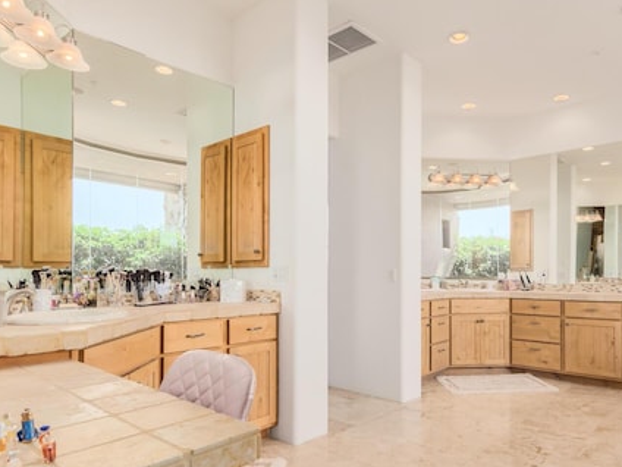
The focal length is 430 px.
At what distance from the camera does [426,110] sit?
4991mm

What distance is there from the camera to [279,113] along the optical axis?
3.06 metres

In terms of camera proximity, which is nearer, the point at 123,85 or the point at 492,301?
the point at 123,85

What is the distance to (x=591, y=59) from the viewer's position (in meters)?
3.58

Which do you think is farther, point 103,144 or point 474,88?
point 474,88

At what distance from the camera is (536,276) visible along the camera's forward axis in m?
4.68

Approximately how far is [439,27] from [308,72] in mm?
1157

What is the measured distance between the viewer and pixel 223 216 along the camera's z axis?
347 cm

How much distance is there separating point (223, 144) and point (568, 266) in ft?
12.5

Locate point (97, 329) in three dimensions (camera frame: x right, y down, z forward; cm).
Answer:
(-87, 41, 192)

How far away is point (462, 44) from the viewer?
3546mm

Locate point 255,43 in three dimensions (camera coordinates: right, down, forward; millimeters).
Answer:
(-367, -1354, 3309)

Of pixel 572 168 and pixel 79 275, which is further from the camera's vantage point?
pixel 572 168

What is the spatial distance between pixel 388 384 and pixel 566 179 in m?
3.12

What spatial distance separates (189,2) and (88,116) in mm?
1100

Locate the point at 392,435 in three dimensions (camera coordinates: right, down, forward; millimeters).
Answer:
(560, 1378, 2816)

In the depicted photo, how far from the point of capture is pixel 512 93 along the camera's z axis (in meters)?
4.33

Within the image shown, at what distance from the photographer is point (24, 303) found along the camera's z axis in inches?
94.2

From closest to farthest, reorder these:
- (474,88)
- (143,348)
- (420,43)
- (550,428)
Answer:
(143,348), (550,428), (420,43), (474,88)

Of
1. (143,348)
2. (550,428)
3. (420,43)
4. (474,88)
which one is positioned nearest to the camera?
(143,348)

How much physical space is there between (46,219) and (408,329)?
2.65m

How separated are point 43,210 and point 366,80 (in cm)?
274

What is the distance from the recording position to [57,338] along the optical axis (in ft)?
5.69
